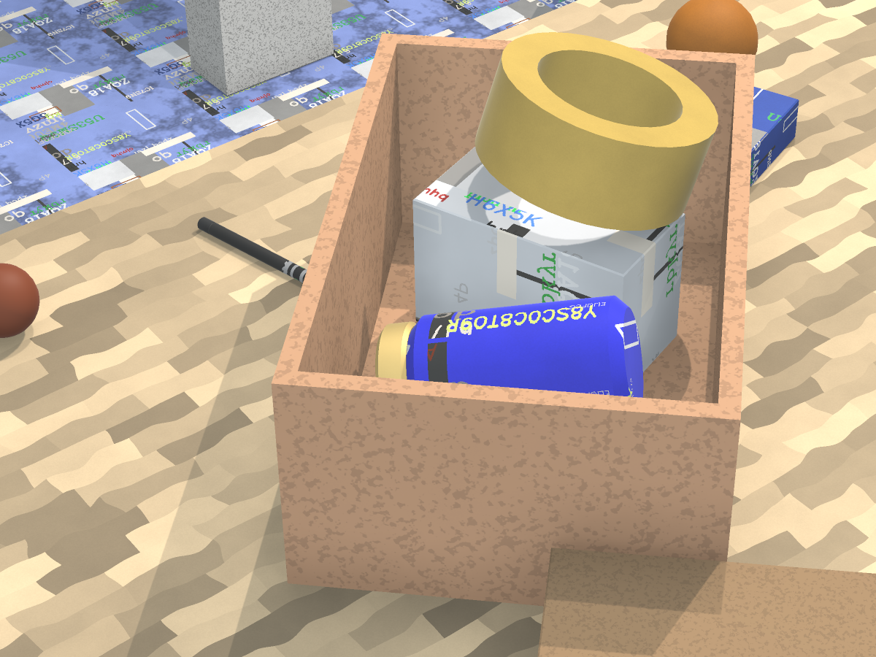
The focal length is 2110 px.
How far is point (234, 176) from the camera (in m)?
1.247
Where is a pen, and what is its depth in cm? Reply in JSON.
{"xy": [252, 249], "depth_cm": 117.8}
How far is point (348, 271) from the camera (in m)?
1.027
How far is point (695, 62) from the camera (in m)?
1.112
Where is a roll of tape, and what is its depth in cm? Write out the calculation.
Pixel: (588, 148)
Edge pixels: (490, 92), (699, 171)
Span in pixels = √((699 − 490)² + (171 − 92)²) = 223 px
Actual span ≈ 11.0 cm
Depth = focal length × actual span ÷ span in pixels = 2110 × 11.0 ÷ 223 = 104.1 cm
